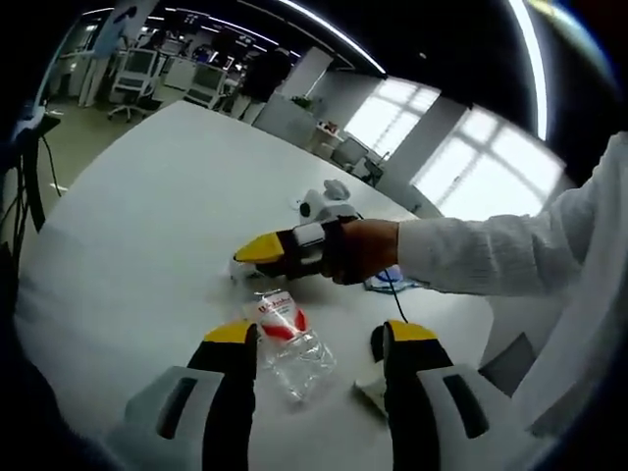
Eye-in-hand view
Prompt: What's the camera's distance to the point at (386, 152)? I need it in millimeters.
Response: 3172 millimeters

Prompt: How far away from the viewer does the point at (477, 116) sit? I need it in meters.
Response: 2.009 meters

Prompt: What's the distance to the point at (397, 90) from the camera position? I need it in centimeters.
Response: 327.5 centimeters

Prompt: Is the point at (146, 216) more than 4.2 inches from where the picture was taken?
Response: yes

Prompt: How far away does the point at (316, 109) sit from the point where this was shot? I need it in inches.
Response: 207.7 inches

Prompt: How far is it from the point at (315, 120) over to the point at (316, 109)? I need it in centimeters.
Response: 466.5 centimeters

